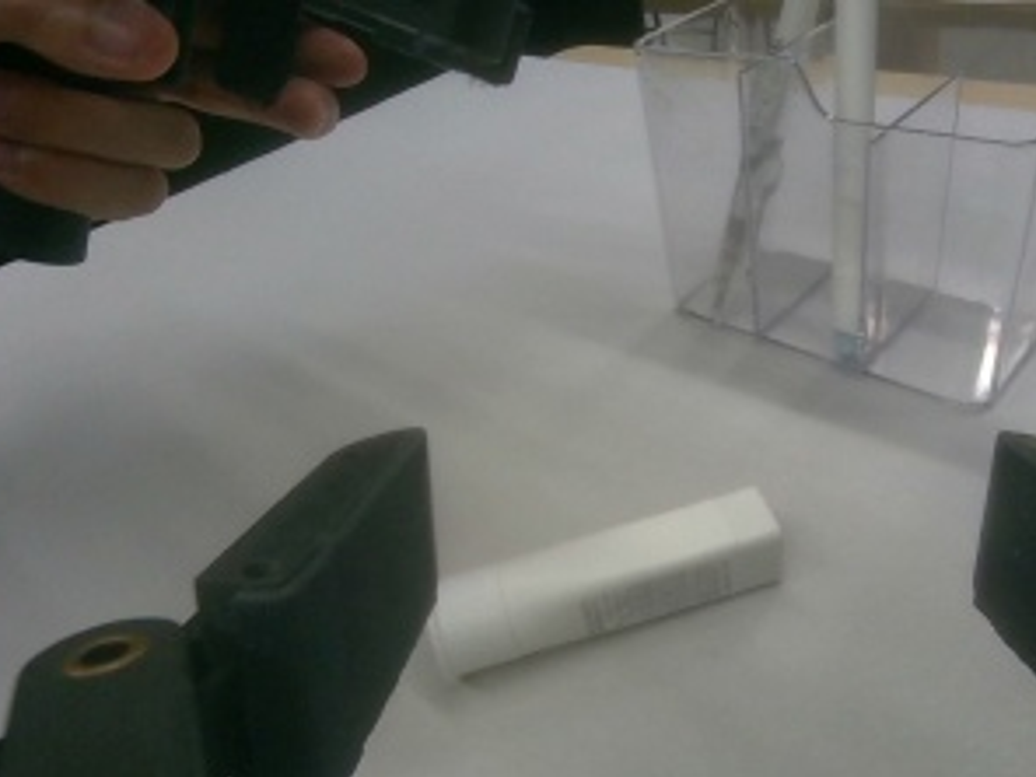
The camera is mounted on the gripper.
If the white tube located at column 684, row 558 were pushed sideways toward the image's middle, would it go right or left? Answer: Left.
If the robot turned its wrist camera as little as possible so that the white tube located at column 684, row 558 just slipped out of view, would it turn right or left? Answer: Left.
